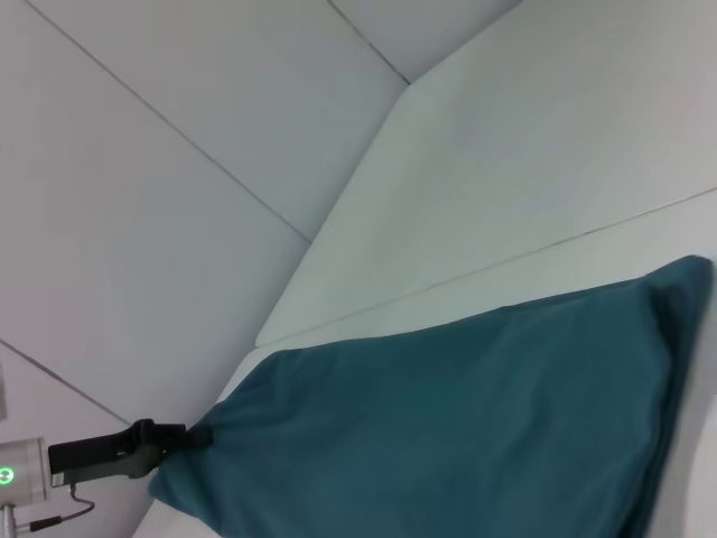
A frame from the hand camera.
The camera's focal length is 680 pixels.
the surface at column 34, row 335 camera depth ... 874 mm
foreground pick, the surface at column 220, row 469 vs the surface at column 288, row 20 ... the surface at column 220, row 469
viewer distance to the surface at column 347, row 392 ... 636 mm
